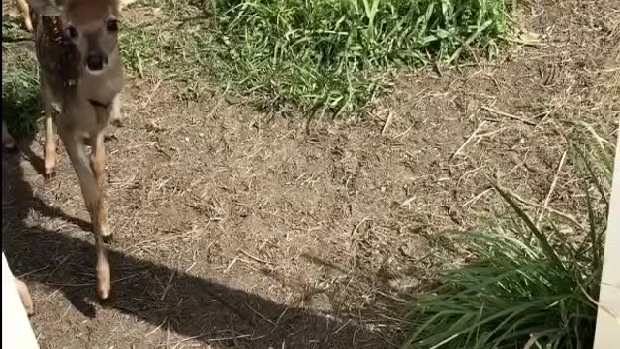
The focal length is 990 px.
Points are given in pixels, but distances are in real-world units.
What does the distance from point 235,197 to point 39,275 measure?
949 millimetres

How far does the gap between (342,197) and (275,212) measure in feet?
1.05

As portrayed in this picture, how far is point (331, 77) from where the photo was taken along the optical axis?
16.7 feet

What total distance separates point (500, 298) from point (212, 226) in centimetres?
147

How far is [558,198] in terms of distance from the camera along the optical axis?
4465 millimetres

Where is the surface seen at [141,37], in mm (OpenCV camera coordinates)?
(-935, -763, 5492)

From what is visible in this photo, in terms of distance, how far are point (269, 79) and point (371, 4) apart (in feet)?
2.18

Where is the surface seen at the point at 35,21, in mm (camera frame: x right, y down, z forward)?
(-1205, -669, 4332)

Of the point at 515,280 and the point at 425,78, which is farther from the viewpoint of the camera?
the point at 425,78

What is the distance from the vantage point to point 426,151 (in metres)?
4.79

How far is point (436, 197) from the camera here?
14.9ft

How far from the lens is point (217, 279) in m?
4.25

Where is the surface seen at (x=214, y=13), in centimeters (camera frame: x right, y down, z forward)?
(-54, -91, 559)

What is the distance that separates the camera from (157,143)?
495 cm

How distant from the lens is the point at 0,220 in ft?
8.66

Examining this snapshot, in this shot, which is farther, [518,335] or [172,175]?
[172,175]

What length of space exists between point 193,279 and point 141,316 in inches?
11.1

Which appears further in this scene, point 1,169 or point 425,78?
point 425,78

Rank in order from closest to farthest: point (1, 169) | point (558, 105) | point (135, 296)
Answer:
point (1, 169) < point (135, 296) < point (558, 105)

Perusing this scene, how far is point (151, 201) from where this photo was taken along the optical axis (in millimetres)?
4633

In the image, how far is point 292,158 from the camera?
480cm

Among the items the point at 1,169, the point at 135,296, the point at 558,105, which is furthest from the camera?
the point at 558,105

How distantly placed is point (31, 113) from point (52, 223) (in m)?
0.76
